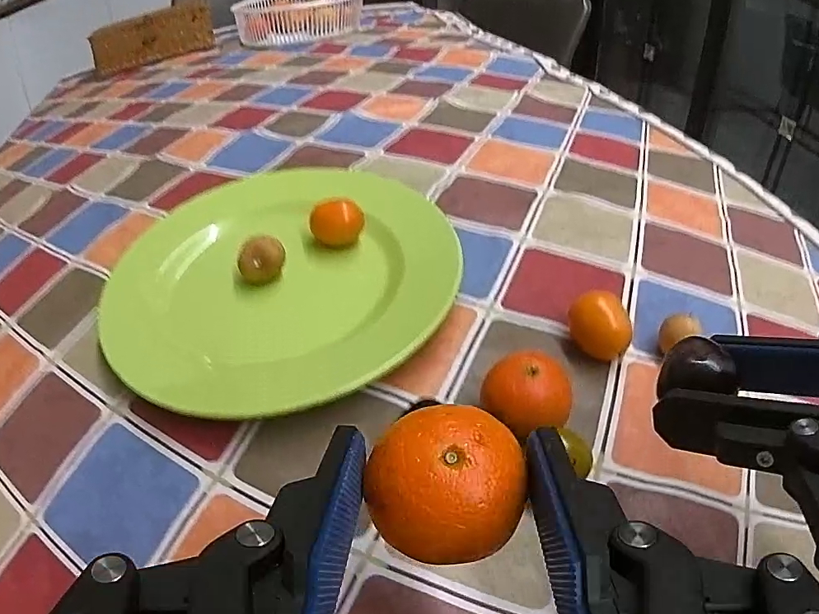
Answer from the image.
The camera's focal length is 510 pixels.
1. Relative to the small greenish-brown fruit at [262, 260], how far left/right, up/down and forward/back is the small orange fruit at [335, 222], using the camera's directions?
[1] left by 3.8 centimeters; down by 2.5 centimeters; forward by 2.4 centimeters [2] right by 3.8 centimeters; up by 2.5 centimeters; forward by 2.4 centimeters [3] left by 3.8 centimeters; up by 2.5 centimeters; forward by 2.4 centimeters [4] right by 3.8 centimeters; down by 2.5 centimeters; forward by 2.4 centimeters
[2] right by 3.8 centimeters; up by 2.5 centimeters; forward by 2.4 centimeters
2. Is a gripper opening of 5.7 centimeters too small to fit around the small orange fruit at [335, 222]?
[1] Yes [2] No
[2] No
